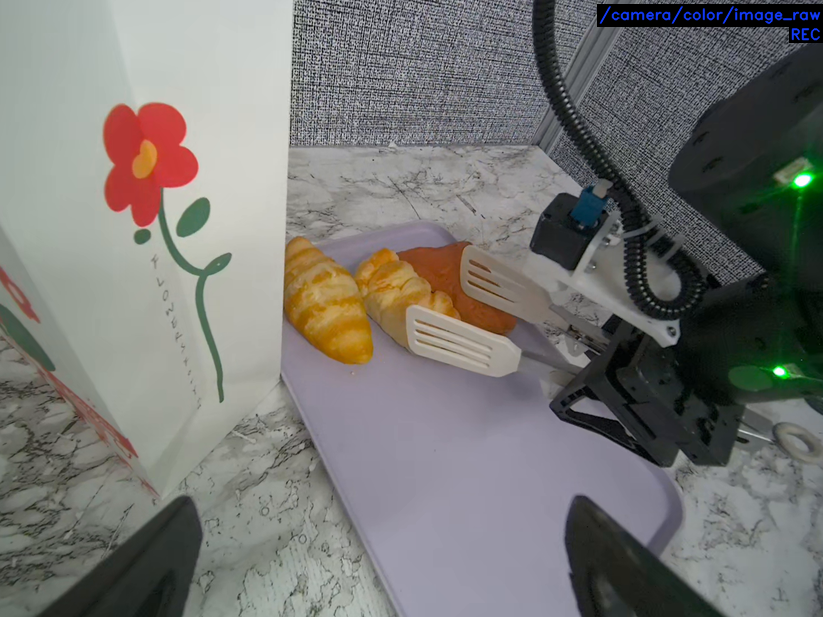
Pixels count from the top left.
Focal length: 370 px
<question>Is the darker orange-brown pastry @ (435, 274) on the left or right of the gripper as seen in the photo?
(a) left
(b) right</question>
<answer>(b)</answer>
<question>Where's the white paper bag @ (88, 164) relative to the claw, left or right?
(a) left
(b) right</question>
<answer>(a)</answer>
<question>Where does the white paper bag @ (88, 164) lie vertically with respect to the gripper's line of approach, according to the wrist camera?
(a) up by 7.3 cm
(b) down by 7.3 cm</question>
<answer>(a)</answer>
